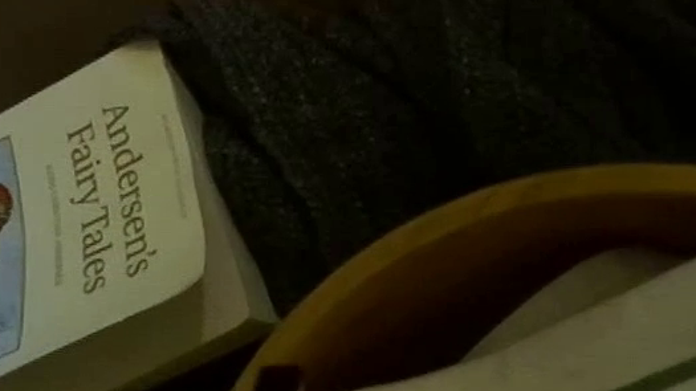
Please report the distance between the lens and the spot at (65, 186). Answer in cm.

It's about 37.7 centimetres away.

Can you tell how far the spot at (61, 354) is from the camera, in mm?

355 millimetres, roughly.

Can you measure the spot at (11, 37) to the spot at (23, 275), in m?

It comes to 0.123 metres.

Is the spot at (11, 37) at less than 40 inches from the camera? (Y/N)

Y

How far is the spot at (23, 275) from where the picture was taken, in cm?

Depth: 36.1 centimetres.

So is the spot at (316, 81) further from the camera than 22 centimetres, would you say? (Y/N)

Y

